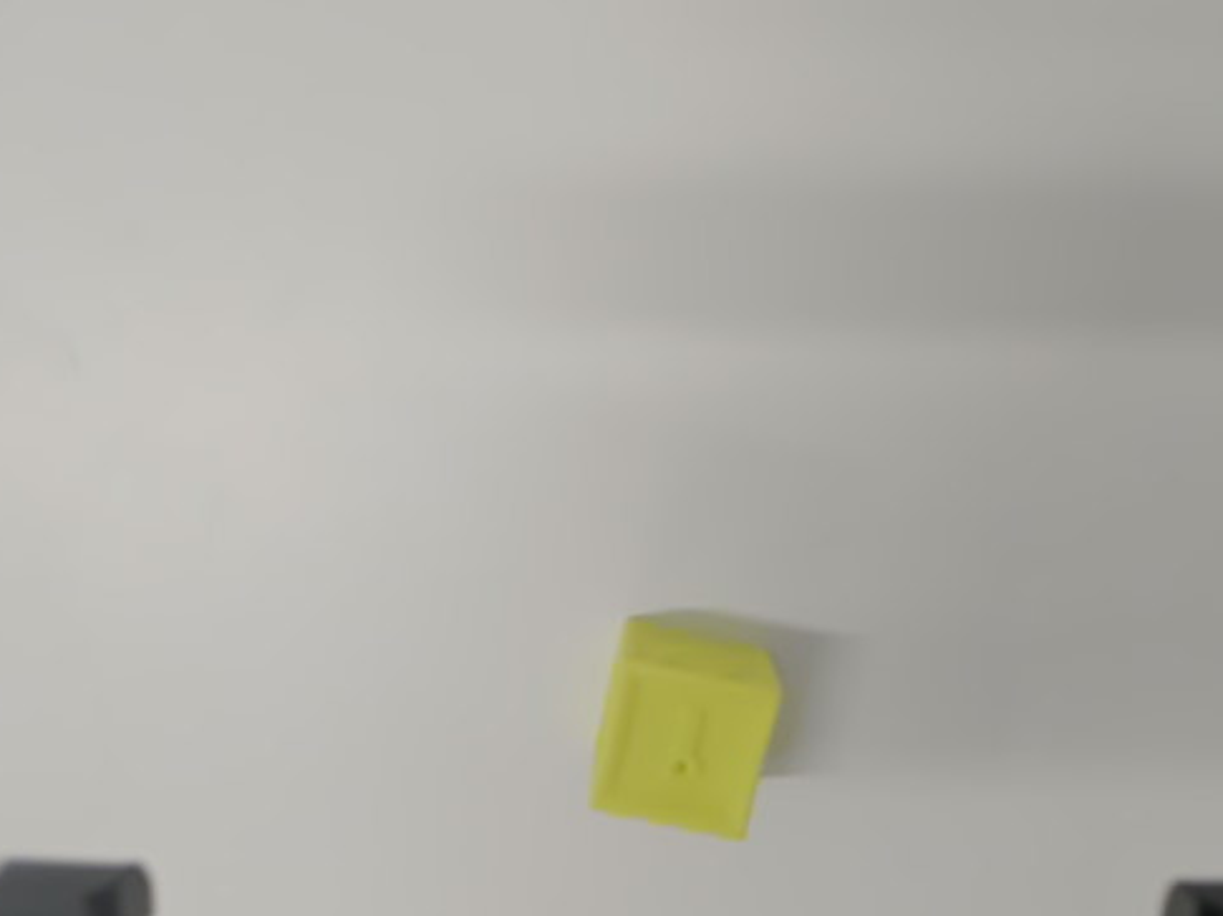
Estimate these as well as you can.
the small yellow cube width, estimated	57 mm.
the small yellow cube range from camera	423 mm.
